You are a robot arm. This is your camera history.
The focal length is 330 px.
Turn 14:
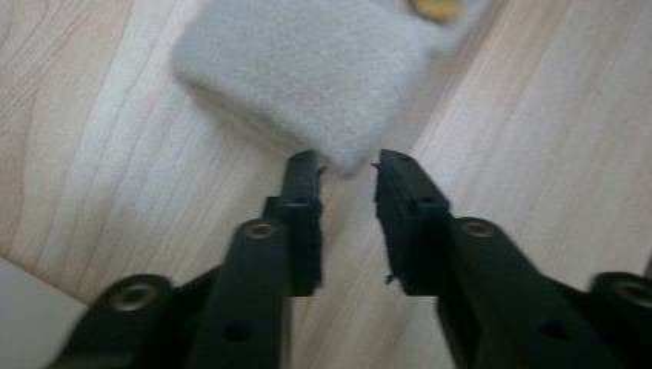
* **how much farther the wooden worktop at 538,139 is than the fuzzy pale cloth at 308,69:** 2.7cm.
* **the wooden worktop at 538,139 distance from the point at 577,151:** 1.8cm.
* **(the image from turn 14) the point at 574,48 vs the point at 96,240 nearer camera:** The point at 96,240.
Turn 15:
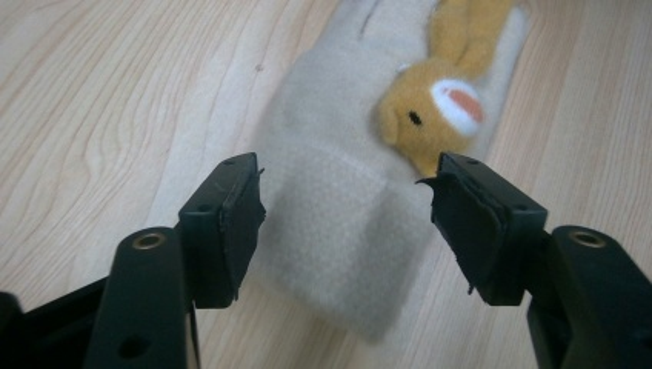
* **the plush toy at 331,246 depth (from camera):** 13.2cm.
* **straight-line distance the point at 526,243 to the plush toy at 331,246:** 7.3cm.
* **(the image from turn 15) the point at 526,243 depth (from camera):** 7.4cm.
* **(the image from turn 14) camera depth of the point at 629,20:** 15.2cm.
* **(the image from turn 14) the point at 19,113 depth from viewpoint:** 13.0cm.
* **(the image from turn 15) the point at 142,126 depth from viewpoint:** 15.9cm.
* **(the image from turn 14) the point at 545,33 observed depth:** 14.9cm.
